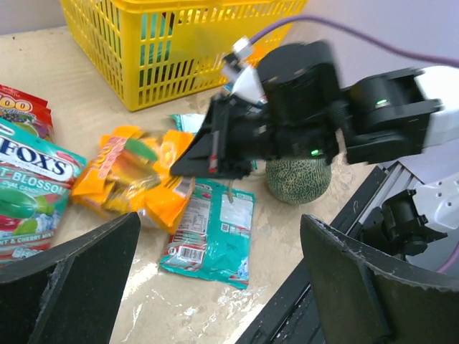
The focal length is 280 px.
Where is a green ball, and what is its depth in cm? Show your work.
Position in the image: (297, 182)
Edge pixels: (268, 182), (330, 181)
Apparent span = √((330 - 268)² + (182 - 181)²) = 62 px
Actual span ≈ 10.5 cm
Depth = focal length · actual span / apparent span = 280 · 10.5 / 62 = 47.4 cm
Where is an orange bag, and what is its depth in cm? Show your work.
Position in the image: (128, 179)
Edge pixels: (91, 161), (193, 186)
Apparent span = √((193 - 91)² + (186 - 161)²) = 105 px
Actual span ≈ 14.2 cm
Depth = focal length · actual span / apparent span = 280 · 14.2 / 105 = 37.9 cm
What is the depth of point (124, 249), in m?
0.127
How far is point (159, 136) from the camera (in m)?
0.406
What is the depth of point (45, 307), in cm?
7.4
